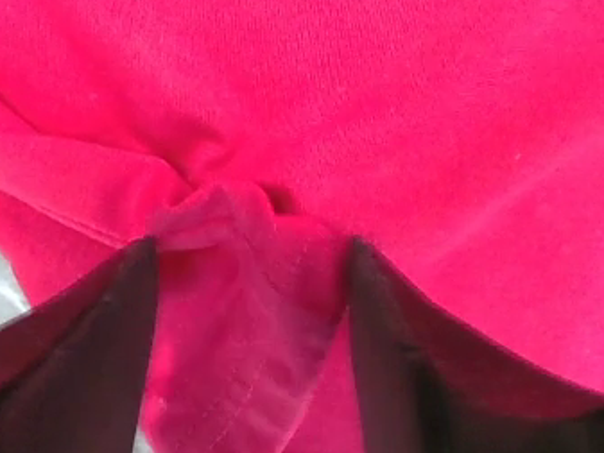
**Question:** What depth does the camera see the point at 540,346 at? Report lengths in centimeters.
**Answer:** It's about 17.9 cm away.

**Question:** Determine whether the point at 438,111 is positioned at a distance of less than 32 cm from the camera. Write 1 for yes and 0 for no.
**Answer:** 1

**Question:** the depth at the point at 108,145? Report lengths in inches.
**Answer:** About 6.0 in.

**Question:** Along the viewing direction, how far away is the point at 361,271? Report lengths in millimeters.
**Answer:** 129 mm from the camera.

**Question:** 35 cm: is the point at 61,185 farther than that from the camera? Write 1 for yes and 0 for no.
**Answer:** 0

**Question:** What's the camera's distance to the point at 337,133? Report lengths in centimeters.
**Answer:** Roughly 15.0 cm from the viewpoint.

